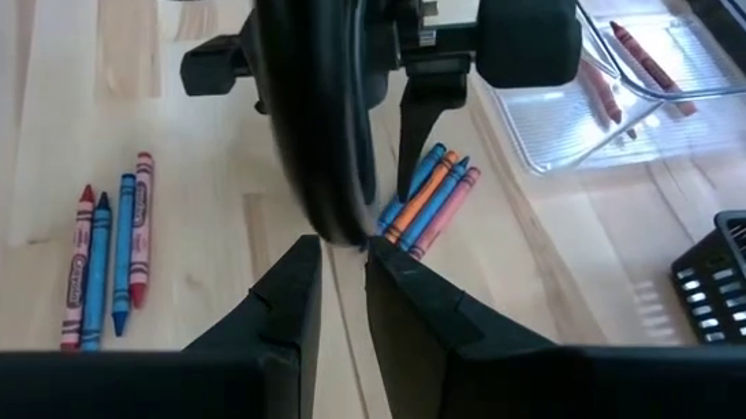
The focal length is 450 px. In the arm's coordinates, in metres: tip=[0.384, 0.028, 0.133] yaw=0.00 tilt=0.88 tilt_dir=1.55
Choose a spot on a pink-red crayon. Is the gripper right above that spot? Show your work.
Pink-red crayon: at (443, 217)
Spot straight below the gripper: (320, 356)
Error right in the image ≈ 0.073 m
Error up in the image ≈ 0.078 m
Image right, in the arm's axes = (cos(yaw), sin(yaw)) = (cos(0.00), sin(0.00)) = (1.000, 0.000)
Image up, in the arm's axes = (-sin(yaw), cos(yaw)) = (0.000, 1.000)
Move = error right * image right + error up * image up = 0.073 * (1.000, 0.000) + 0.078 * (0.000, 1.000) = (0.073, 0.078) m
Target = tip + move = (0.384, 0.028) + (0.073, 0.078) = (0.457, 0.106) m
Length of the move = sqrt(0.073^2 + 0.078^2) = 0.107 m
Lined up (within 0.02 m)? 0.107 >= 0.02, so no
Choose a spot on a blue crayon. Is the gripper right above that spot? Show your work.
Blue crayon: at (127, 180)
Spot straight below the gripper: (320, 356)
Error right in the image ≈ -0.113 m
Error up in the image ≈ 0.094 m
Image right, in the arm's axes = (cos(yaw), sin(yaw)) = (cos(0.00), sin(0.00)) = (1.000, 0.000)
Image up, in the arm's axes = (-sin(yaw), cos(yaw)) = (0.000, 1.000)
Move = error right * image right + error up * image up = -0.113 * (1.000, 0.000) + 0.094 * (0.000, 1.000) = (-0.113, 0.094) m
Target = tip + move = (0.384, 0.028) + (-0.113, 0.094) = (0.271, 0.122) m
Length of the move = sqrt((-0.113)^2 + 0.094^2) = 0.147 m
Lined up (within 0.02 m)? 0.147 >= 0.02, so no
